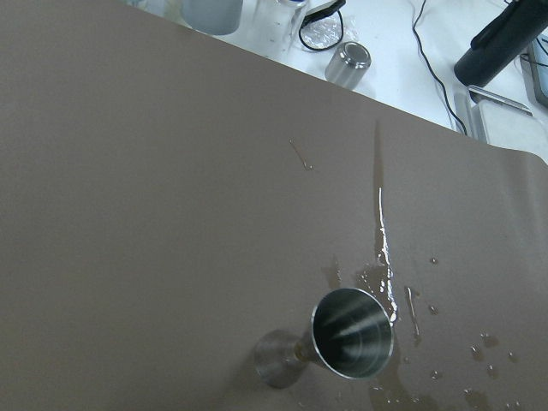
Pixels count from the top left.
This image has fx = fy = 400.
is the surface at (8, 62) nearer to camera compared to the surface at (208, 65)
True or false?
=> true
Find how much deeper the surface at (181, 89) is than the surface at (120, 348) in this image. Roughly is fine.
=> The surface at (181, 89) sits 122 millimeters further back.
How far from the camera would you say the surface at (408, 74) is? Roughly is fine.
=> Depth: 704 millimeters.
